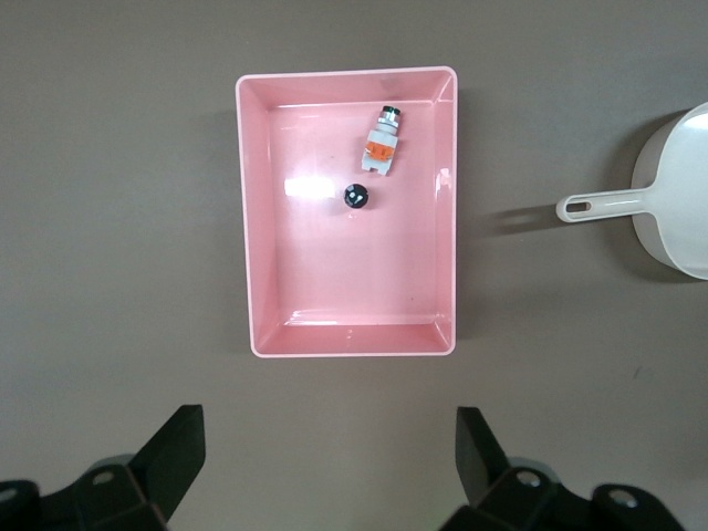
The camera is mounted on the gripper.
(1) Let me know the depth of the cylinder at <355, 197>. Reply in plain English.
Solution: Close to 555 mm.
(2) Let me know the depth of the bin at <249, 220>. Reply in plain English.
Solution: Close to 505 mm.
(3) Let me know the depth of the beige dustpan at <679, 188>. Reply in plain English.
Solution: Close to 560 mm.
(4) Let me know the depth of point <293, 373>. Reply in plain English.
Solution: Close to 609 mm.
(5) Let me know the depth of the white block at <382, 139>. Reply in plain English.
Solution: Close to 534 mm.
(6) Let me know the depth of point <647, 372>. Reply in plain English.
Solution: Close to 594 mm.
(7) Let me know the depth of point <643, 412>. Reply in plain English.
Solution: Roughly 601 mm from the viewpoint.
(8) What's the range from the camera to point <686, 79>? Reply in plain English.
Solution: Roughly 547 mm.
